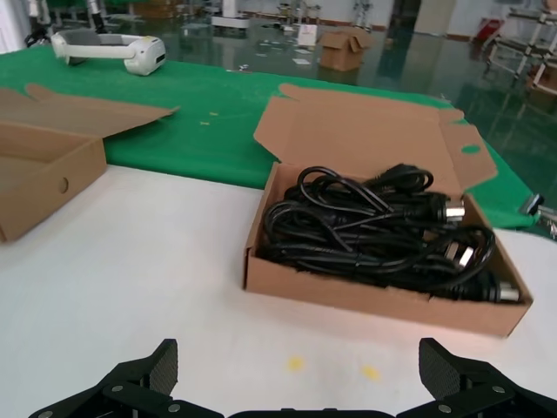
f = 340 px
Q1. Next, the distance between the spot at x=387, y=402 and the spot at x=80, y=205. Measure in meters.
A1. Roughly 0.38 meters.

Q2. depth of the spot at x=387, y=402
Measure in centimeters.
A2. 25 centimeters or so.

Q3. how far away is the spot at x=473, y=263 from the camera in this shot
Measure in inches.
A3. It's roughly 11 inches from the lens.

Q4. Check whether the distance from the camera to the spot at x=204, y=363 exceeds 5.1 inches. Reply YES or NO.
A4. YES

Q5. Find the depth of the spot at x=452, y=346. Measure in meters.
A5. About 0.29 meters from the camera.

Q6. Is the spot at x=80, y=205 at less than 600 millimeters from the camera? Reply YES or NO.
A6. YES

